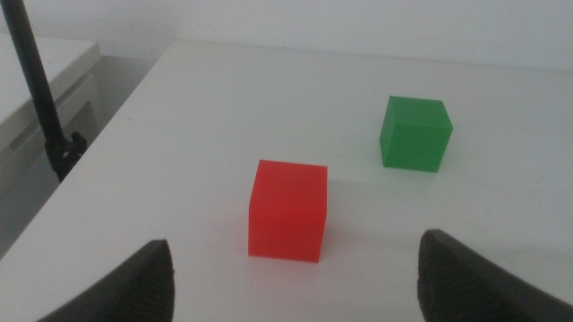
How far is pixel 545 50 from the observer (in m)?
0.584

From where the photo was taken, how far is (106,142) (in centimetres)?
39.8

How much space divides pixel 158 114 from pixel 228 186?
0.482ft

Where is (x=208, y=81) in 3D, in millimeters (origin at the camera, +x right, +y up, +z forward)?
(-105, 103, 514)

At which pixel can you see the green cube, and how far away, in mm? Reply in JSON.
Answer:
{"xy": [414, 132], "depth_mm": 351}

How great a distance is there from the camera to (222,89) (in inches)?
19.56

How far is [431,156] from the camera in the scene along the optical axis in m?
0.363

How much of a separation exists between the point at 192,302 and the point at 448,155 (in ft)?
0.925

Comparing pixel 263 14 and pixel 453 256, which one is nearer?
pixel 453 256

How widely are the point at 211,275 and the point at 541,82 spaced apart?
1.706ft

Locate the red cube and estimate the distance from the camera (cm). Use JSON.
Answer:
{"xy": [288, 208], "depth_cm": 25.8}

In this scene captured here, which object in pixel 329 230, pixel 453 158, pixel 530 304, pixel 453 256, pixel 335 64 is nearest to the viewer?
pixel 530 304

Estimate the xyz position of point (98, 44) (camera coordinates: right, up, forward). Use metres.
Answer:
(-0.276, 0.171, 0.584)

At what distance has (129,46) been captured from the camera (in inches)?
24.40

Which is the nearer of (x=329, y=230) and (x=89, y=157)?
(x=329, y=230)

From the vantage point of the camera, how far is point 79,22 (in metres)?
0.601

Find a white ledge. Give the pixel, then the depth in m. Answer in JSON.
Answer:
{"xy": [70, 59], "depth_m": 0.517}

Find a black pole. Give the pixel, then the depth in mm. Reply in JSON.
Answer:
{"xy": [38, 98], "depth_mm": 402}

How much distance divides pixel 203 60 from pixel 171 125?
17.9 centimetres

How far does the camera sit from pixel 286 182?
0.911 ft

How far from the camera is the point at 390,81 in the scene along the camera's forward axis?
1.775 ft
